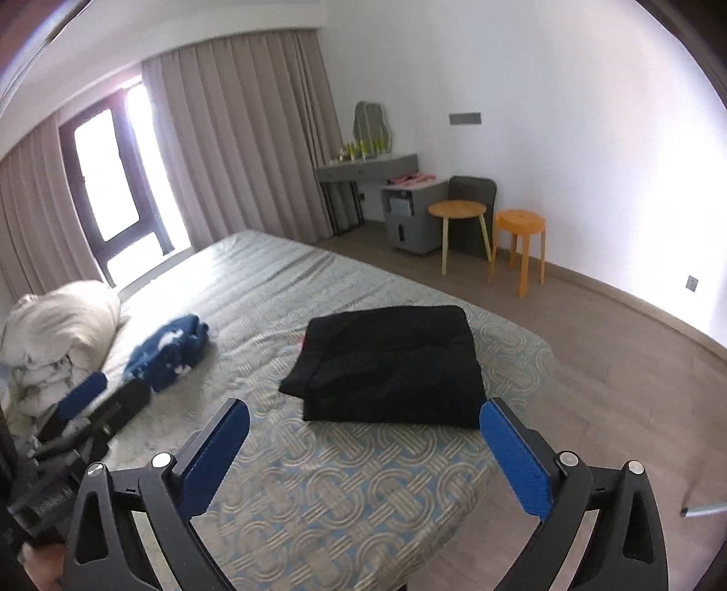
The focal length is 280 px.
**Of the grey desk at (368, 166) and the orange stool at (518, 223), which one is farther from the camera?
(a) the orange stool
(b) the grey desk**
(b) the grey desk

**Judge whether pixel (346, 86) lies more than 4.5 m away from the camera.
(a) No
(b) Yes**
(a) No

**What's the distance from my viewpoint to pixel (451, 319)?
(a) 0.81 m
(b) 0.44 m
(c) 1.52 m
(d) 0.23 m**
(b) 0.44 m

**please estimate depth for the bed at (318, 500)
(a) 0.57 m
(b) 0.29 m**
(b) 0.29 m

**Guess how far the round wooden side table at (457, 212) is from the lens.
(a) 0.95 m
(b) 1.62 m**
(b) 1.62 m

